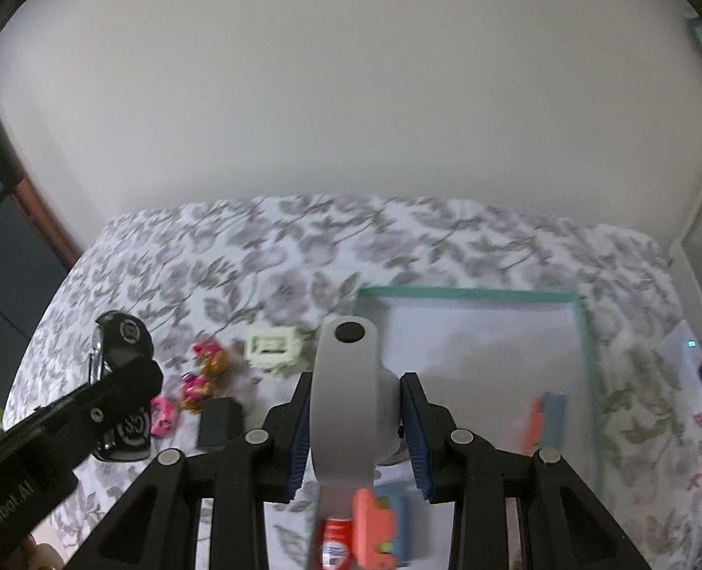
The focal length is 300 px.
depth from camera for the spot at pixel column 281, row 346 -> Around 27.7 centimetres
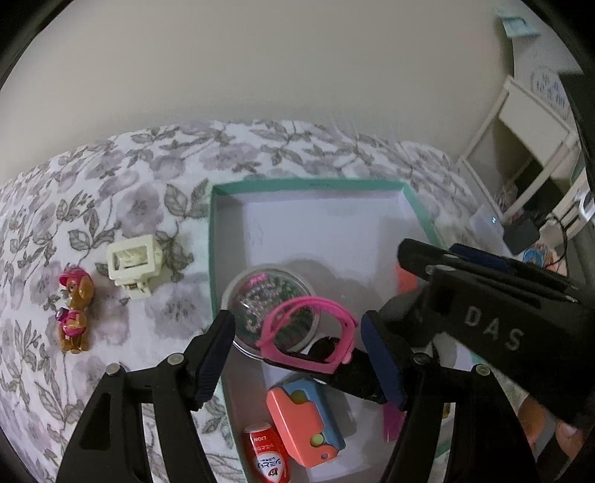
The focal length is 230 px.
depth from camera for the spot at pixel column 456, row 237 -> Around 27.2 centimetres
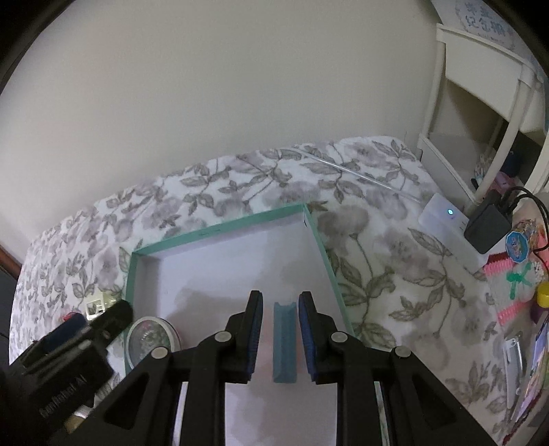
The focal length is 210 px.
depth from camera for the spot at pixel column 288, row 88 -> Around 28.5 centimetres
